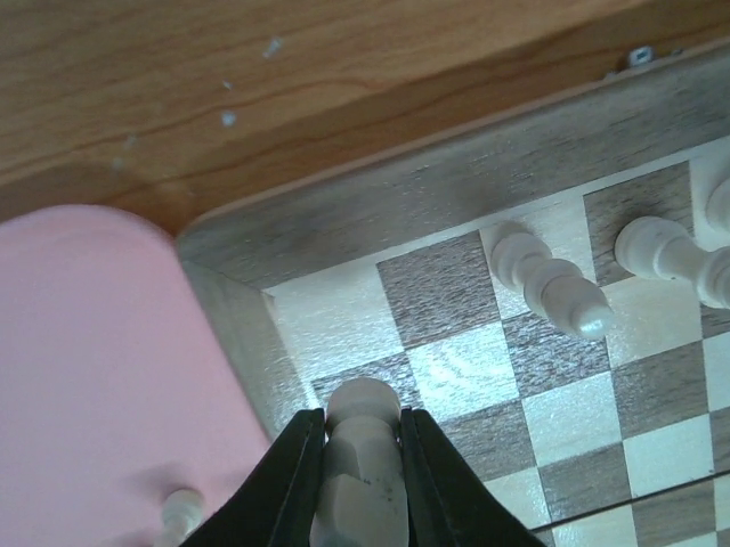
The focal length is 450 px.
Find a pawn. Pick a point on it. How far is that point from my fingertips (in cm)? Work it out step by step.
Where the fingertips would meet: pixel (364, 436), depth ≈ 9.5 cm
Pawn: pixel (556, 291), depth ≈ 10.0 cm
Ahead = object depth - fingertip depth = 10.0 - 9.5 = 0.5 cm
Right of the fingertips ≈ 4.3 cm
Down from the fingertips ≈ -3.1 cm
Straight-line distance = √(ahead² + right² + down²) = √(0.5² + 4.3² + (-3.1)²) = 5.3 cm
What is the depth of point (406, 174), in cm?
11.9
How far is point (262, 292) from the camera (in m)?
0.127
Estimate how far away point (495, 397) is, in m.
0.144
